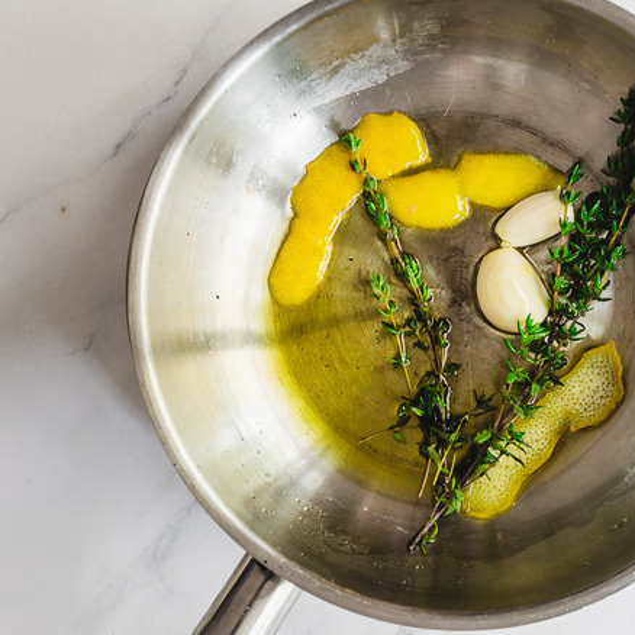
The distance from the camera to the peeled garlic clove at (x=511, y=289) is 34 cm.
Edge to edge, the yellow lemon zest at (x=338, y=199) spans 2 cm.
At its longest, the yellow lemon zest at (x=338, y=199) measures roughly 8 cm.
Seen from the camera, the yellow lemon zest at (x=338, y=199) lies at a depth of 34 cm.
